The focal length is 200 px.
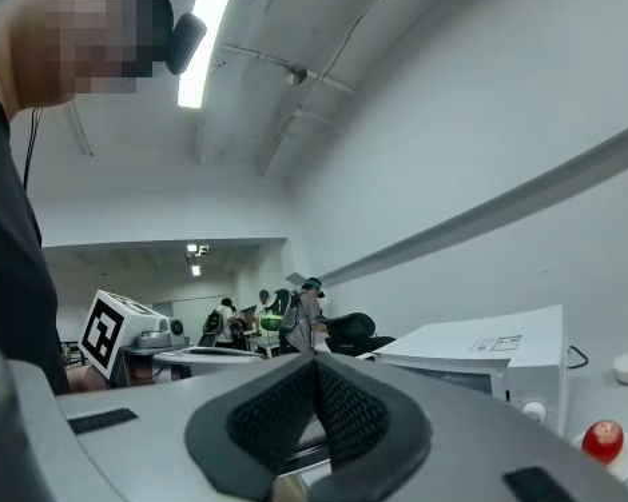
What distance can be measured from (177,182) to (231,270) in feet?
8.002

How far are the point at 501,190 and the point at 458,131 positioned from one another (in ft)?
1.543

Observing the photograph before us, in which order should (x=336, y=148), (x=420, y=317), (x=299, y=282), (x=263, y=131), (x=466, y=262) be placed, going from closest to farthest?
(x=466, y=262)
(x=420, y=317)
(x=336, y=148)
(x=263, y=131)
(x=299, y=282)

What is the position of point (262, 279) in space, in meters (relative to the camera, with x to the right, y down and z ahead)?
(-1.028, 0.570, 3.944)

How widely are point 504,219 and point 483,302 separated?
1.804ft

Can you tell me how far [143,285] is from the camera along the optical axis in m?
3.387

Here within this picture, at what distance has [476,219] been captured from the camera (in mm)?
1092

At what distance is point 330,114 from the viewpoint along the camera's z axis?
205.0 centimetres

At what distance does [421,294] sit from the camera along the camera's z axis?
1477 mm

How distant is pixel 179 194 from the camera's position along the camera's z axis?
2299mm

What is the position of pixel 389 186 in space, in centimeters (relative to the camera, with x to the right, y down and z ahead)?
(61.2, -53.1, 154.5)

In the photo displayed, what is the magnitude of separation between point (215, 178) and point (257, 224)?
88.9 centimetres

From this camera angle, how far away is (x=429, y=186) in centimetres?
125.3

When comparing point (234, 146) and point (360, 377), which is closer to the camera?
point (360, 377)

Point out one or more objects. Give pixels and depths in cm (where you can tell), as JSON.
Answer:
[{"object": "microwave", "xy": [497, 354], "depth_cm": 24.3}, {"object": "red fruit", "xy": [603, 439]}]

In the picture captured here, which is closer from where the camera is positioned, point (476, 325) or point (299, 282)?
point (476, 325)

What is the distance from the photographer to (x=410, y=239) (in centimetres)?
147.6

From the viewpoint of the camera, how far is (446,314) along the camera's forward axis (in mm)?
1289
